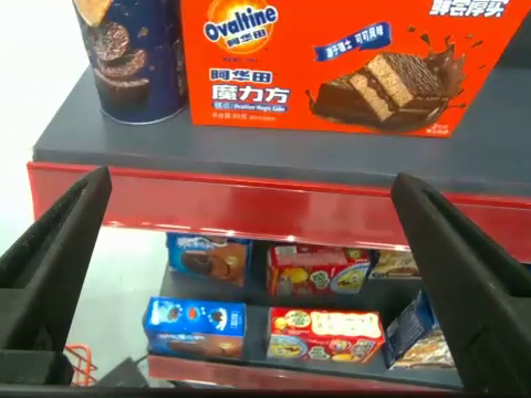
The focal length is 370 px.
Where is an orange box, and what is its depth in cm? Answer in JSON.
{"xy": [349, 66], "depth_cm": 21.5}
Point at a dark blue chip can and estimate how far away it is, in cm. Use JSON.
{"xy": [132, 34], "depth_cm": 21.2}
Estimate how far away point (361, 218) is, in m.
0.23
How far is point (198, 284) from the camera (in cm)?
61.5
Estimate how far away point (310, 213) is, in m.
0.23
